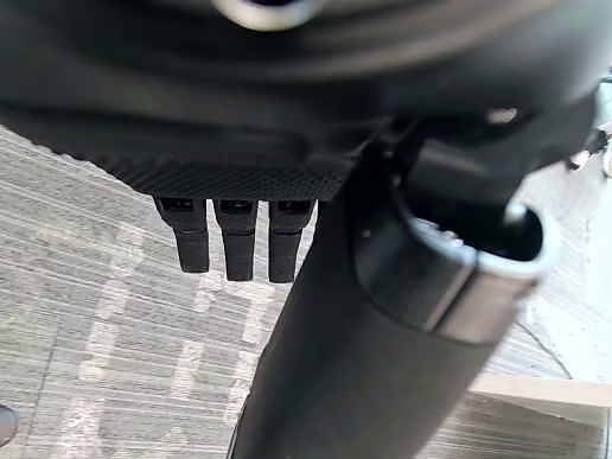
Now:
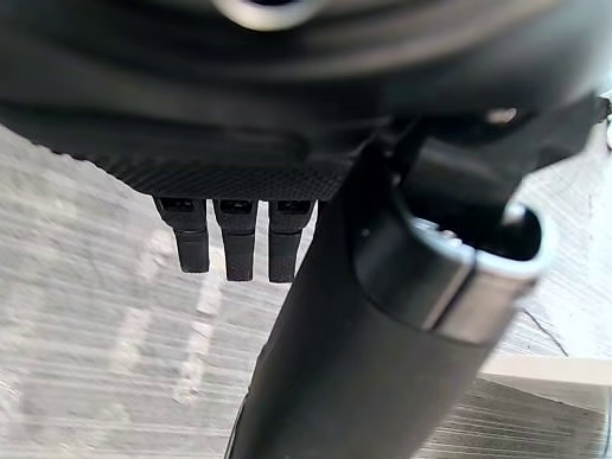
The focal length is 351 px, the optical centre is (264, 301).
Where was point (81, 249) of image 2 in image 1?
[147, 289]
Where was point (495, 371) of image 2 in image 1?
[502, 391]
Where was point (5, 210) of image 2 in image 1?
[87, 257]
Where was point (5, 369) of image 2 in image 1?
[85, 398]
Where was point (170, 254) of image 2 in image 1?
[219, 290]
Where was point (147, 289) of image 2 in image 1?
[200, 323]
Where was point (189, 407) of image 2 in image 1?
hidden
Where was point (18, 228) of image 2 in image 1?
[97, 273]
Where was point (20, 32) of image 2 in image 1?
on the gripper
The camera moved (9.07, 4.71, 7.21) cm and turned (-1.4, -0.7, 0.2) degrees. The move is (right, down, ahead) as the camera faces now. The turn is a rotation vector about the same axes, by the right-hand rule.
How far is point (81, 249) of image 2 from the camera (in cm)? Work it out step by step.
Same point in image 1: (147, 289)
Lens distortion: small
Without the rotation = (147, 289) rotated by (1.4, 0.7, -0.2) degrees = (152, 281)
Shift in x = 152 - 81 = 71 px
Pixels from centre = 152 - 264 = -112 px
Depth = (focal length × move right - pixels from centre × move ahead) / shift = (351 × 9.07 - (-112) × 7.21) / 71 = (3183.57 - (-807.52)) / 71 = 3991.09 / 71 = 56.2 cm
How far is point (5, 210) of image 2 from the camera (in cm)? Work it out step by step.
Same point in image 1: (87, 257)
Lens distortion: small
Without the rotation = (87, 257) rotated by (1.4, 0.7, -0.2) degrees = (92, 249)
Shift in x = 92 - 5 = 87 px
Pixels from centre = 92 - 264 = -172 px
Depth = (focal length × move right - pixels from centre × move ahead) / shift = (351 × 9.07 - (-172) × 7.21) / 87 = (3183.57 - (-1240.12)) / 87 = 4423.69 / 87 = 50.8 cm
